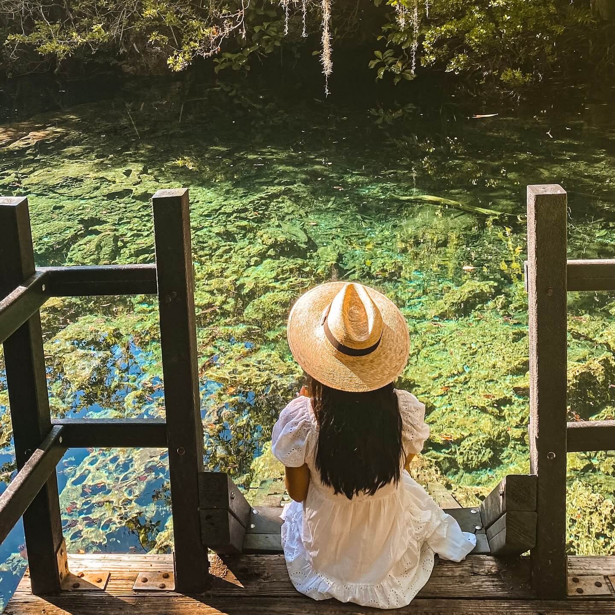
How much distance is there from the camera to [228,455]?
3.14 metres

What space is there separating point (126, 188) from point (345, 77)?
5380mm

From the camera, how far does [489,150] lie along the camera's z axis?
7.95 meters

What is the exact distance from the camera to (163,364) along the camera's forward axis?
66.0 inches

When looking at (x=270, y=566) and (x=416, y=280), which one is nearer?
(x=270, y=566)

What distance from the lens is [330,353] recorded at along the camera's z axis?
5.40 ft

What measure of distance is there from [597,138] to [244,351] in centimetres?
596

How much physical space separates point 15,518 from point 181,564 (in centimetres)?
45

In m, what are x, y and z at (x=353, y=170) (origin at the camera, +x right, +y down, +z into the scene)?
(0.51, -1.51, 7.51)

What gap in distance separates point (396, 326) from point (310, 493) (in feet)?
1.76

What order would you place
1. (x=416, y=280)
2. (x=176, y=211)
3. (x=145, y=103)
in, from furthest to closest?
1. (x=145, y=103)
2. (x=416, y=280)
3. (x=176, y=211)

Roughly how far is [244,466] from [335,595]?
1370 millimetres

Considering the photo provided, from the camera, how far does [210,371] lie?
12.6 feet

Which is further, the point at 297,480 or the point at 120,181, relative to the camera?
the point at 120,181

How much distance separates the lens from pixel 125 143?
8.96 metres

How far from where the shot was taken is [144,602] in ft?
5.84

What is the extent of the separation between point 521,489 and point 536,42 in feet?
30.4

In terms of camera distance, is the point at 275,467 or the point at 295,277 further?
the point at 295,277

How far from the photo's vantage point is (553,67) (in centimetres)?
1017

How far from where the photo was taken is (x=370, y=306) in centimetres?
165

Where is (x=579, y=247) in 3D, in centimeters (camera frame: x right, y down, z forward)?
(210, -46, 524)

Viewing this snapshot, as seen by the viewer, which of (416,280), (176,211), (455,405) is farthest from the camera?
(416,280)

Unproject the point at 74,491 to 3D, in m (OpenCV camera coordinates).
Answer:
(-1.01, 0.80, 2.95)
